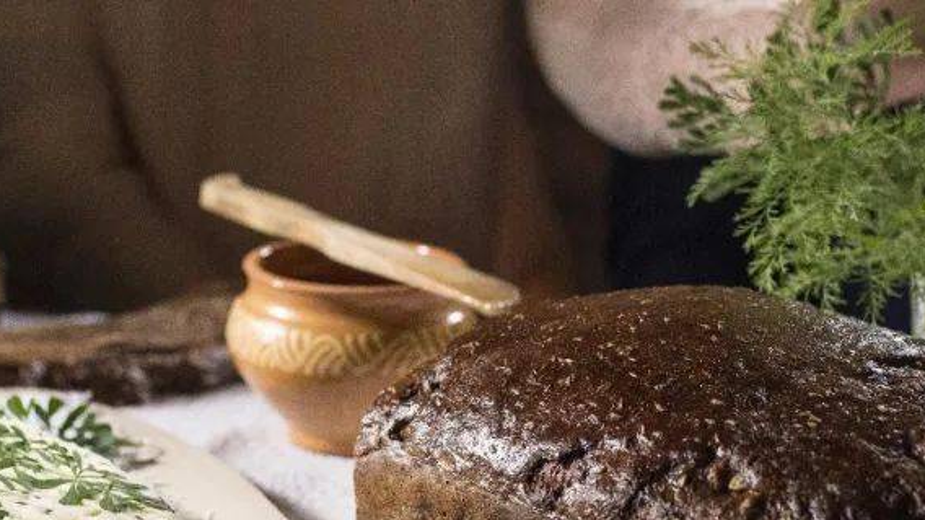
Prompt: At what distance from the camera does the wooden spoon appear, in cm? No need to be exact.
Response: 108 cm

Prompt: The glazed clay pot or the dark rye bread loaf at pixel [813, 512]: which one is farther away from the camera?
Response: the glazed clay pot

Prompt: distance camera point [39, 209]
(in cm) No need to be exact.
Response: 150 cm

Prompt: Estimate the distance between the camera and point [285, 49]. (in cm) No need to be exact.
Response: 142 cm

Prompt: Guess how far point [380, 491] is from the lens. (in cm) No need to be exact.
Response: 92 cm

Prompt: From where this photo was taken, how far away is point [648, 467], in cm? No need to be exact.
Response: 83 cm

Prompt: Calculate the distance from the wooden spoon at pixel [352, 245] to the dark rye bread loaf at pixel [813, 512]. (in cm) No need to be exact.
Response: 35 cm

